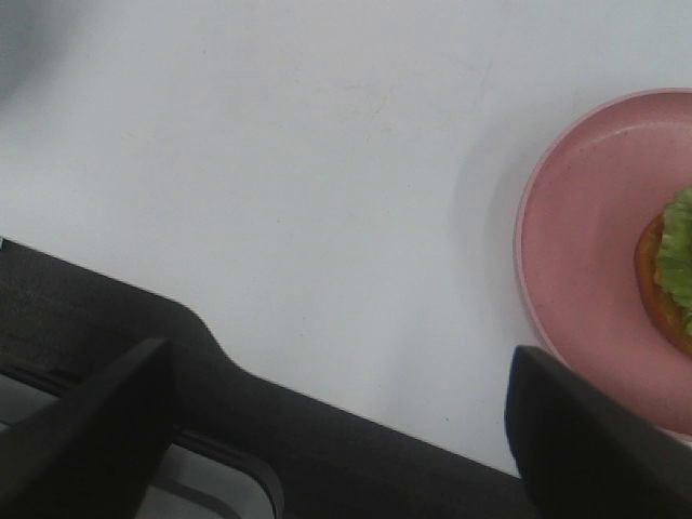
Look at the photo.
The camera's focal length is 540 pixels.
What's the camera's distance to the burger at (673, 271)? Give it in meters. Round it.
0.29 meters or so.
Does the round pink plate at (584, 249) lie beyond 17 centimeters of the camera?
Yes.
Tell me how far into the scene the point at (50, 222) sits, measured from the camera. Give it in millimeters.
Approximately 346 millimeters.
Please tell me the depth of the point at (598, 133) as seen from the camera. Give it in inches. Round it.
It's 13 inches away.
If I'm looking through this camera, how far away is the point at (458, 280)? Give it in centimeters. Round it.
I'd say 32 centimeters.
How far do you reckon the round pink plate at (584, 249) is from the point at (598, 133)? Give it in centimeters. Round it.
approx 7 centimeters
